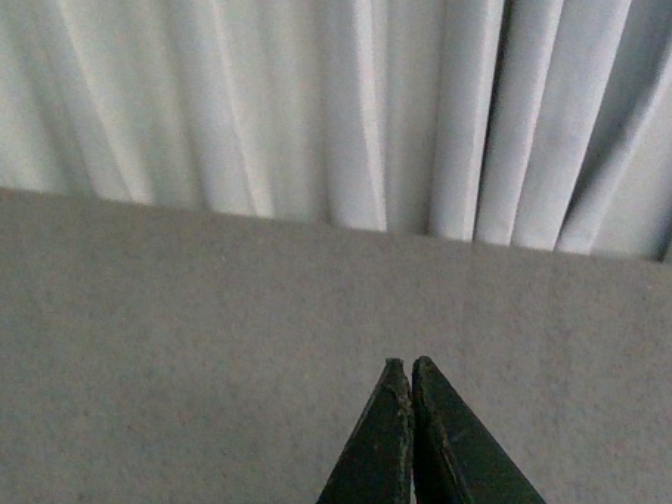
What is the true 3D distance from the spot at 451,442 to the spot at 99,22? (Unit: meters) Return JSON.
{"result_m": 0.574}
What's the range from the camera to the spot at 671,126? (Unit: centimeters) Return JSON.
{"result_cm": 46.2}
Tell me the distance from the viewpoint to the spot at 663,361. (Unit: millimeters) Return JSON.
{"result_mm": 433}
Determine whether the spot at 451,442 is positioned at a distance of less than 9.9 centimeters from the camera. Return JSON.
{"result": true}
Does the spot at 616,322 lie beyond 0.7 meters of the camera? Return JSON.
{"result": false}
